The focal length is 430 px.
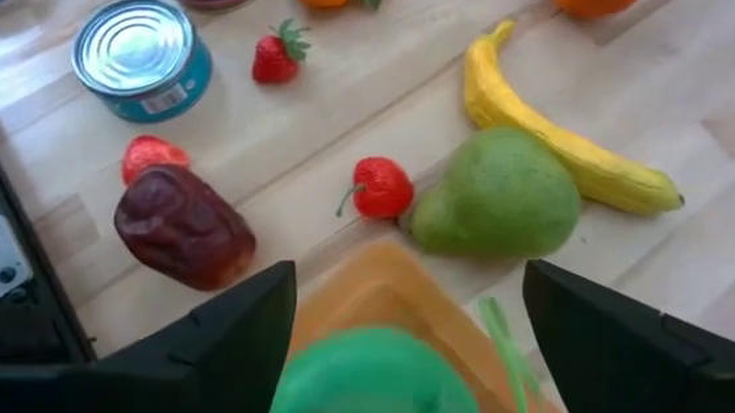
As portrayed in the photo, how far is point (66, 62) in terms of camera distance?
0.323 meters

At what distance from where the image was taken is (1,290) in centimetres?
24.6

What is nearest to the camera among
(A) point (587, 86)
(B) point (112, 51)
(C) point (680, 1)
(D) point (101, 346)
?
(D) point (101, 346)

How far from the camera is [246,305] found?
0.254ft

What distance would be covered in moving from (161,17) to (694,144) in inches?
15.32

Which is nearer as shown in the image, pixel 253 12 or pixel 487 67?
pixel 487 67

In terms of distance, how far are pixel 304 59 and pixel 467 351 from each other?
235mm

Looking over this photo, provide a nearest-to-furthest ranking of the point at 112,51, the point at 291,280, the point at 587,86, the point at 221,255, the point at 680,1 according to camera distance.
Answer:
1. the point at 291,280
2. the point at 221,255
3. the point at 112,51
4. the point at 587,86
5. the point at 680,1

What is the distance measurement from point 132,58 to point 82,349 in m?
0.187

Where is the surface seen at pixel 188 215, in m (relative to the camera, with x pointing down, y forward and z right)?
(0.005, 0.232, -0.097)

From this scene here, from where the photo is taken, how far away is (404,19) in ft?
1.089

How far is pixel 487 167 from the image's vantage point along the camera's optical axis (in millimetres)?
223

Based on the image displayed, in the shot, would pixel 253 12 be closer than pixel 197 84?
No

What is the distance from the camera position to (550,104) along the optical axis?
308 millimetres

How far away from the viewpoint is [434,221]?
0.249m

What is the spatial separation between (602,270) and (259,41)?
0.277 m

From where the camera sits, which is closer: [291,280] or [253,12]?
[291,280]

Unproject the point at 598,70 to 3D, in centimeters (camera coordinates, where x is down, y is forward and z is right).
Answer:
(-10.3, 31.6, 17.5)

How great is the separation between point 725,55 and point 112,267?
469mm

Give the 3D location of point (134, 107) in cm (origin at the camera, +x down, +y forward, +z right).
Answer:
(-6.7, 28.7, -15.7)

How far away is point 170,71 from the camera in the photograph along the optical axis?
0.282 m

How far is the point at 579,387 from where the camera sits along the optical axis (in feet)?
0.274

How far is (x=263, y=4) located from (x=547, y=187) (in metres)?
0.262
